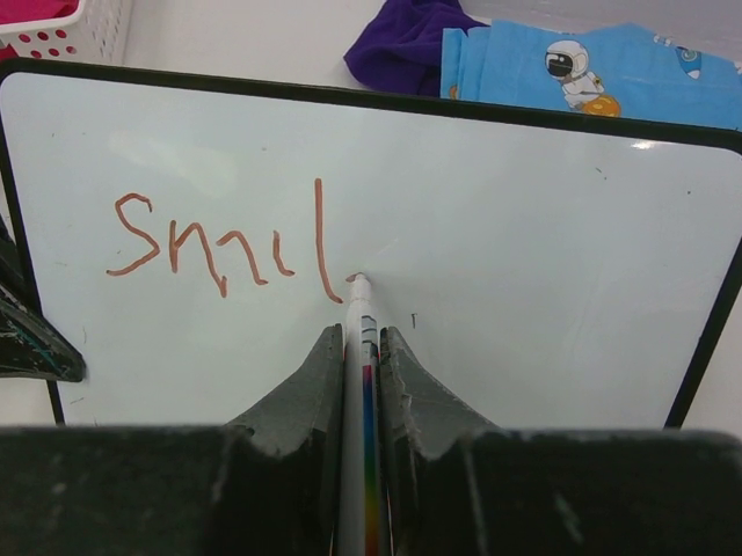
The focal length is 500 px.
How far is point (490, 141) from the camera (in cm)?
15.9
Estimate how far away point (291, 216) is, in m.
0.188
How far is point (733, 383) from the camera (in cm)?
31.3
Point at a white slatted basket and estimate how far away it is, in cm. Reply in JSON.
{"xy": [82, 37], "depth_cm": 41.3}
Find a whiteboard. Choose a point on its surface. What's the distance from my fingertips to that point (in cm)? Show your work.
Where the fingertips would meet: at (363, 336), depth ≈ 15.0 cm
Whiteboard: at (539, 228), depth ≈ 16.1 cm
Ahead = object depth − fingertip depth = 16.1 − 15.0 = 1.1 cm
Right of the fingertips ≈ 5.7 cm
Down from the fingertips ≈ -3.3 cm
Distance = √(ahead² + right² + down²) = √(1.1² + 5.7² + (-3.3)²) = 6.7 cm
